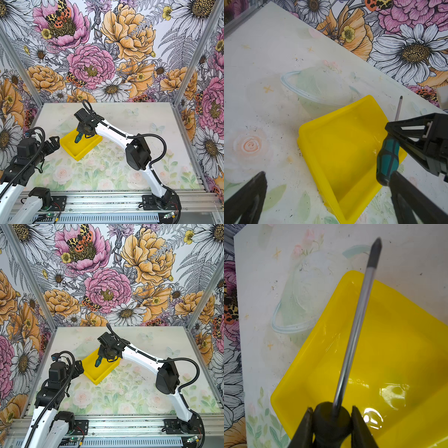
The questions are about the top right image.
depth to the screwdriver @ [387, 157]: 198 millimetres.
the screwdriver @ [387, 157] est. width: 33 millimetres.
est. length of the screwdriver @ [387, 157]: 82 millimetres.
